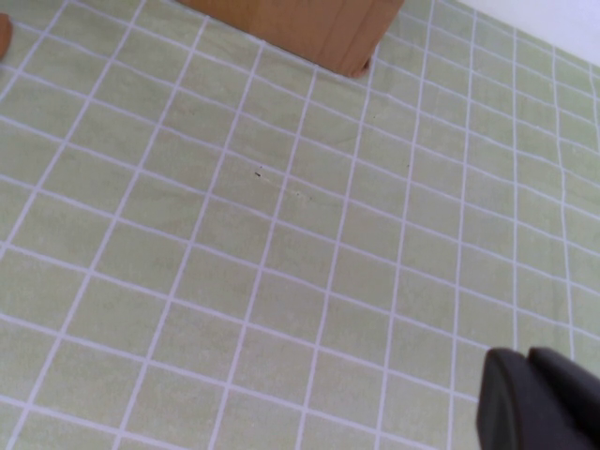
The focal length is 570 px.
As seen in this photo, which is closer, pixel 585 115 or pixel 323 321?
pixel 323 321

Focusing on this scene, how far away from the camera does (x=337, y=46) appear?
18.68 inches

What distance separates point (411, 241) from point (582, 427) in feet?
1.178

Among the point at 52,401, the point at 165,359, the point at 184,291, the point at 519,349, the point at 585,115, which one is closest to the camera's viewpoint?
the point at 52,401

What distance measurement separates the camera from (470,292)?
438 mm

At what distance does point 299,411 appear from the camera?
35.1 cm

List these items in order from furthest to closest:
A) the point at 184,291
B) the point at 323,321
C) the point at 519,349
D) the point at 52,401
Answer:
the point at 519,349
the point at 323,321
the point at 184,291
the point at 52,401

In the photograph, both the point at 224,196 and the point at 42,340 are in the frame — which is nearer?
the point at 42,340

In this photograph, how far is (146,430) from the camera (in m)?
0.317

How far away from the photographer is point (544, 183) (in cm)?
52.5

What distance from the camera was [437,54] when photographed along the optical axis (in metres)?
0.562

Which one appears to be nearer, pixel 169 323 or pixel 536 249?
pixel 169 323

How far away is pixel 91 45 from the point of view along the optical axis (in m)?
0.425

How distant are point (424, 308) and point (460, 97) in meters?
0.233

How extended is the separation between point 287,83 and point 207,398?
0.267 metres

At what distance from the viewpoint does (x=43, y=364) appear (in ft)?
1.034

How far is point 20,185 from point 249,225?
0.147 metres

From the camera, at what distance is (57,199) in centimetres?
36.1

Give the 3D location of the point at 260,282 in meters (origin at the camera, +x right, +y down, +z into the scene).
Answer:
(-0.026, 0.030, 0.381)

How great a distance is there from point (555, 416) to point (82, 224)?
0.324 m

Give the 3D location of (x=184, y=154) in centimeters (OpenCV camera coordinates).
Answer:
(-8.2, -6.0, 40.8)

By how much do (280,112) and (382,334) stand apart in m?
0.194

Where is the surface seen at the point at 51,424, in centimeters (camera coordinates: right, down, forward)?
(-13.1, 9.9, 30.3)
